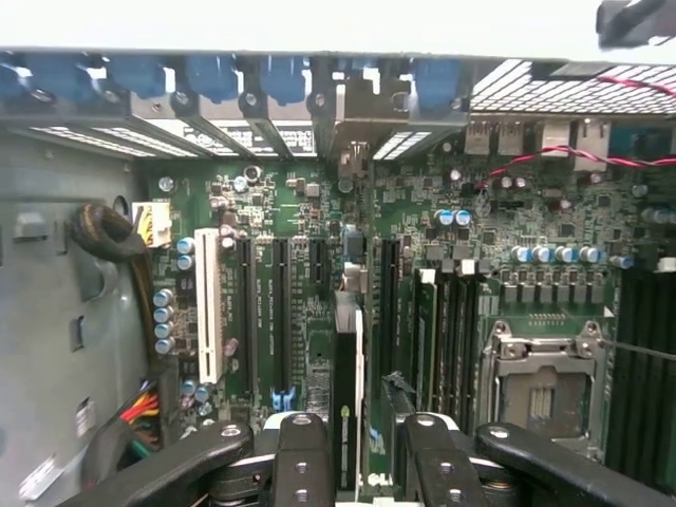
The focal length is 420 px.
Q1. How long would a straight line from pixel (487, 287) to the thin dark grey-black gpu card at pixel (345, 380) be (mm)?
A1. Approx. 117 mm

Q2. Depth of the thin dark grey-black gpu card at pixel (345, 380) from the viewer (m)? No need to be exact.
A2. Approx. 0.17 m

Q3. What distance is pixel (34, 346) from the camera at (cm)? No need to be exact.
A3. Approx. 15 cm

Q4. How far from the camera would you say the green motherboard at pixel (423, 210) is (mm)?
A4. Approx. 237 mm

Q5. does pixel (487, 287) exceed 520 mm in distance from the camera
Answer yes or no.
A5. No

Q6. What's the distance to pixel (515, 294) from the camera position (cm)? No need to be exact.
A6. Approx. 24 cm

